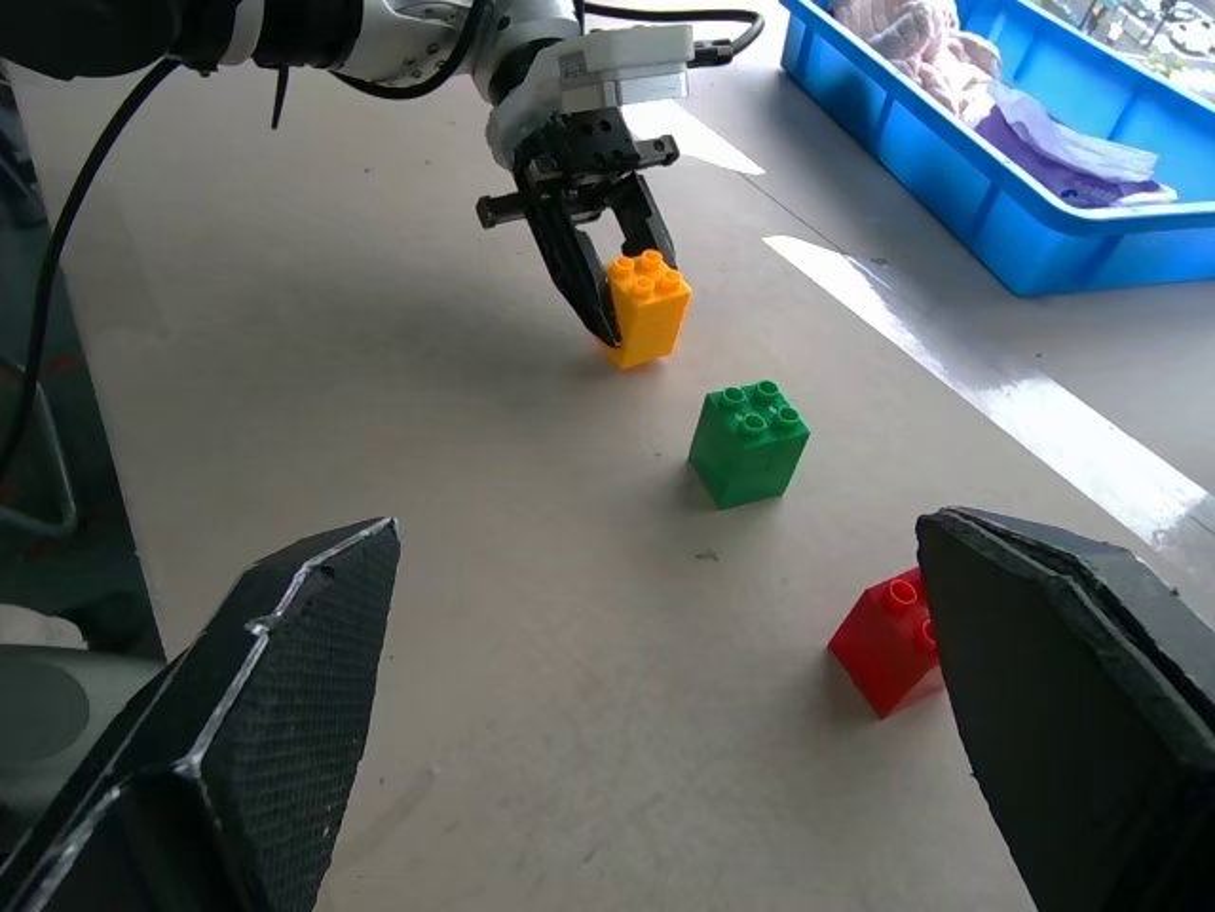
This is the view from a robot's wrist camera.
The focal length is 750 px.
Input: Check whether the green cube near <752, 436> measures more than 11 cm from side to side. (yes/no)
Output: No.
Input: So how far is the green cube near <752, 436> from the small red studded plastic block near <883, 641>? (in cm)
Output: 8.4 cm
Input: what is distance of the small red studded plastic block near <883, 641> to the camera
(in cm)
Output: The small red studded plastic block near <883, 641> sits about 23.5 cm away.
